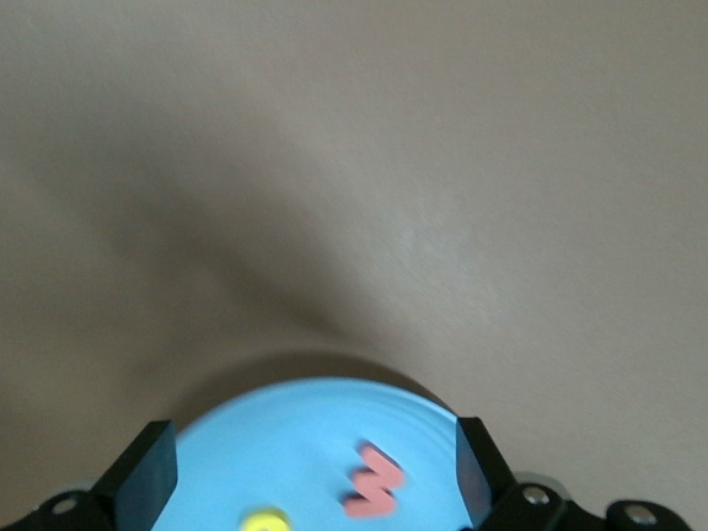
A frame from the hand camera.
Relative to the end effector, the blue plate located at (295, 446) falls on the left.
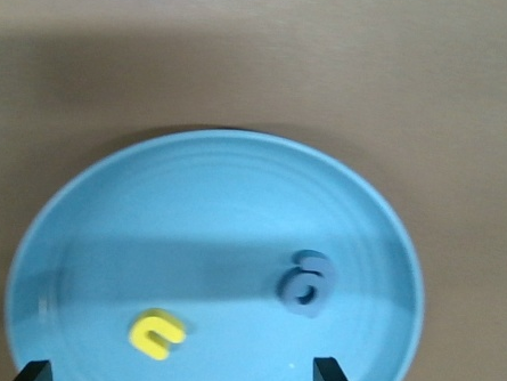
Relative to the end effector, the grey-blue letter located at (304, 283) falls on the right.
